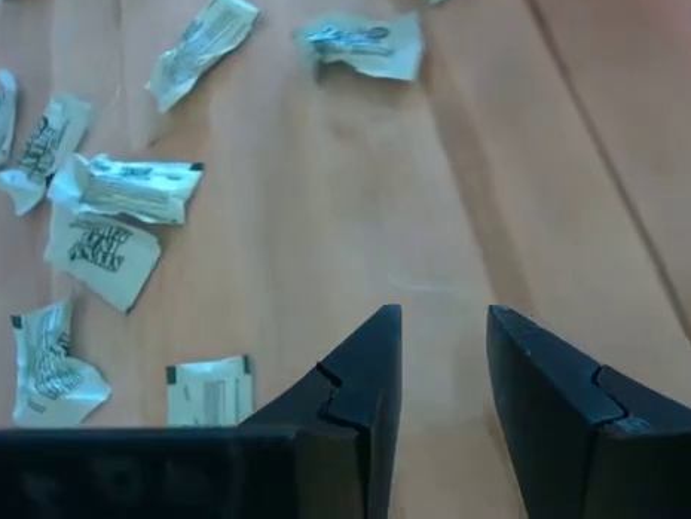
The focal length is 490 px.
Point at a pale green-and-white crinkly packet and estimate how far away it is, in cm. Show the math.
Position in the image: (376, 45)
Edge pixels: (297, 45), (422, 47)
Size in pixels = √((422 − 297)² + (47 − 45)²) = 125 px
Real size ≈ 4.8 cm
Depth = focal length × real size ÷ size in pixels = 490 × 4.8 ÷ 125 = 18.8 cm
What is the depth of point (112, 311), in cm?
18.9
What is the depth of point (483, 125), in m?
0.160
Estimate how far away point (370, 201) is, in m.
0.166
